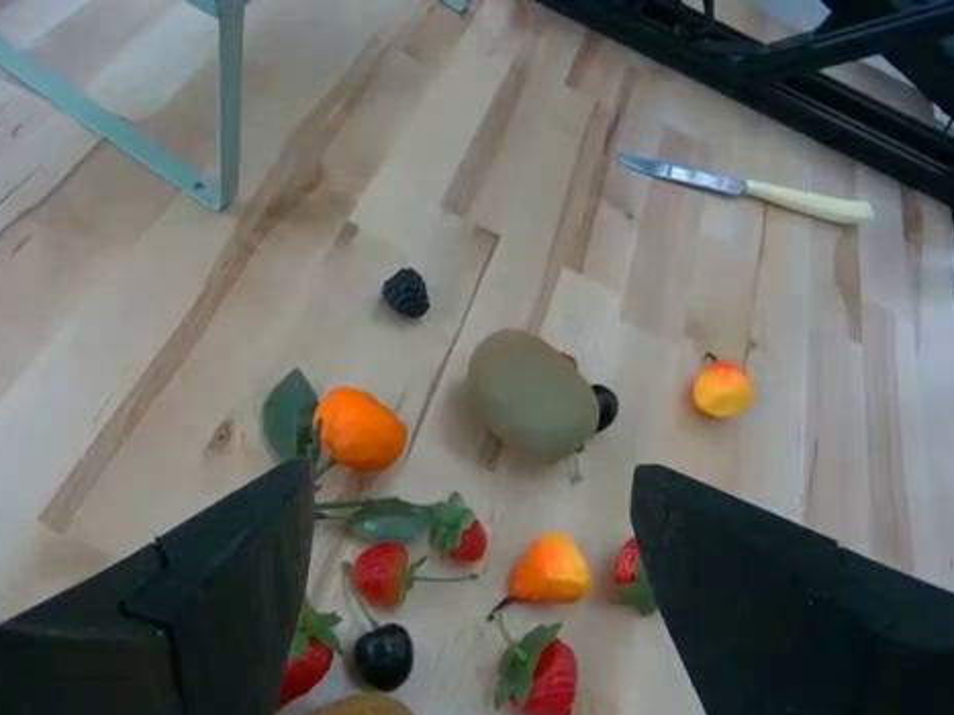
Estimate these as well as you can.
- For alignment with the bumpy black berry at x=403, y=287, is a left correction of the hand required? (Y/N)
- Y.
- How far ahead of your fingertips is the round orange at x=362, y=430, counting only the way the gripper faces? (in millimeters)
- Approximately 164 millimeters.
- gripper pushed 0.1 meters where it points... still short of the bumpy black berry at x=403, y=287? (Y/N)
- Y.
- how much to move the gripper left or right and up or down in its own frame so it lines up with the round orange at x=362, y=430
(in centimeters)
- Left 3.4 centimeters / down 6.5 centimeters.
